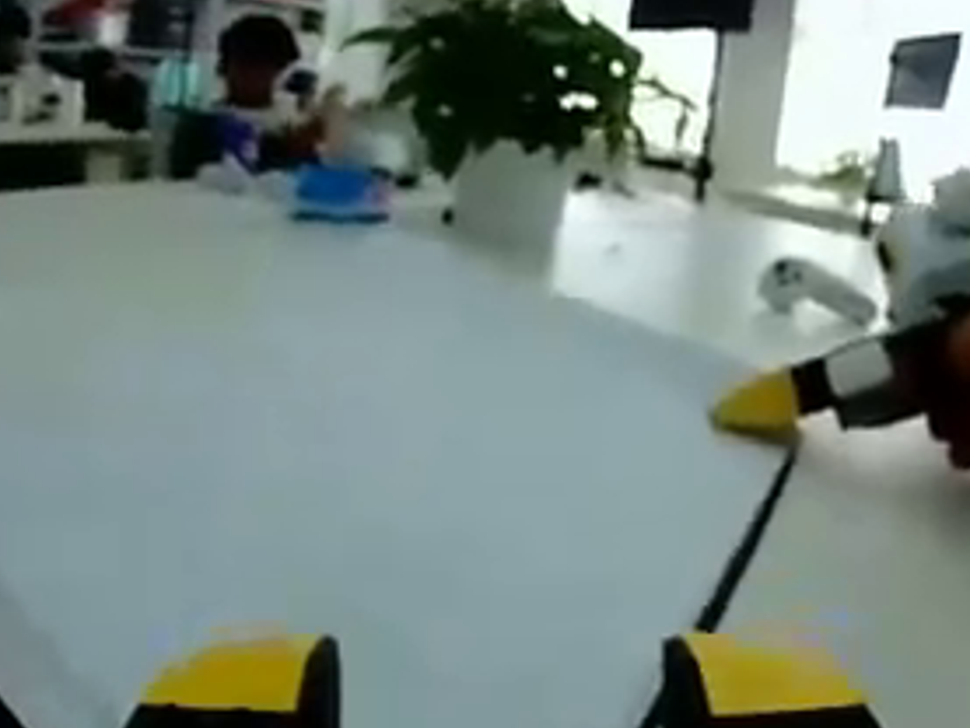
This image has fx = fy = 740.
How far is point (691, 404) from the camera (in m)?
0.42
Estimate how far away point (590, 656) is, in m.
0.20
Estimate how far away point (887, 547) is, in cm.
27.8
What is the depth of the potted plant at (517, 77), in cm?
82.3
